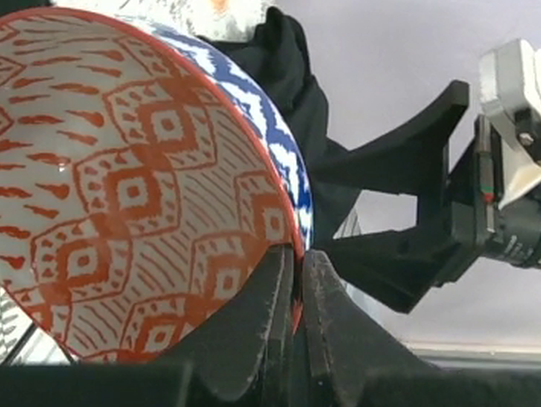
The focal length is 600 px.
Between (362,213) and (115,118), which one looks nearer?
(115,118)

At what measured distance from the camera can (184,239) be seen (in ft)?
0.604

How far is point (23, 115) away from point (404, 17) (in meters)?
0.490

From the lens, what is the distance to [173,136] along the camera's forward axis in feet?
0.560

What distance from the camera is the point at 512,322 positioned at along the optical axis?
2.755ft

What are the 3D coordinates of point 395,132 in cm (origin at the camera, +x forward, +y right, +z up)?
(38.4, 8.1, 4.6)

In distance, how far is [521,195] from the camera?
337 mm

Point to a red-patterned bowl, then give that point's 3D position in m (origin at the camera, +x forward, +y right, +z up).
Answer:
(116, 184), at (0.185, -0.046, 0.006)

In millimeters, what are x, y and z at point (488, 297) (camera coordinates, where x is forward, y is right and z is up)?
(822, 304, -131)

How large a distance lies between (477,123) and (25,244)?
10.23 inches

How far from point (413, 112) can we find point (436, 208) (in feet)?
1.007

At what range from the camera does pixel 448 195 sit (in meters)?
0.353

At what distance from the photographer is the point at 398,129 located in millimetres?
382

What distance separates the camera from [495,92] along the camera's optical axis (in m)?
0.280

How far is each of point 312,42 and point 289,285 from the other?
0.546m

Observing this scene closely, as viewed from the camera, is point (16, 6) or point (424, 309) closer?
point (16, 6)

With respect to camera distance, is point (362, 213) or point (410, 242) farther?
point (362, 213)

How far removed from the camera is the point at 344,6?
598 mm
